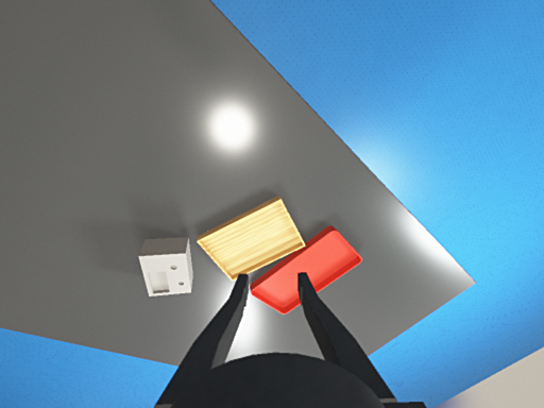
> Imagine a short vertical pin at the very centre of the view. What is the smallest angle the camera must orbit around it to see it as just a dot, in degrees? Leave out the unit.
33
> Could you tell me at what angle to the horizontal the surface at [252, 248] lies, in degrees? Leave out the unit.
0
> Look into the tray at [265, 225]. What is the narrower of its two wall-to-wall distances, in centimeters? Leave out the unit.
12.1
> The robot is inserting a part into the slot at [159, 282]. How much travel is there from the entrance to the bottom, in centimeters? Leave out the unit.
0.7
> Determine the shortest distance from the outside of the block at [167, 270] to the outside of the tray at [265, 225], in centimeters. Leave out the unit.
1.6
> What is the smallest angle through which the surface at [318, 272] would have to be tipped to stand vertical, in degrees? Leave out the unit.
90
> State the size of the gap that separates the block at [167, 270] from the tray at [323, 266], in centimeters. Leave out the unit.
12.7
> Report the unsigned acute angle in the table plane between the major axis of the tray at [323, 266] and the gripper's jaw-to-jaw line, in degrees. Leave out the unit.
39
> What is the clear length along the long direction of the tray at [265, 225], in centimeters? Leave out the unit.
16.4
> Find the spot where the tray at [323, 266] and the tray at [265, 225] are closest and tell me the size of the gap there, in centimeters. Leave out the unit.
0.9
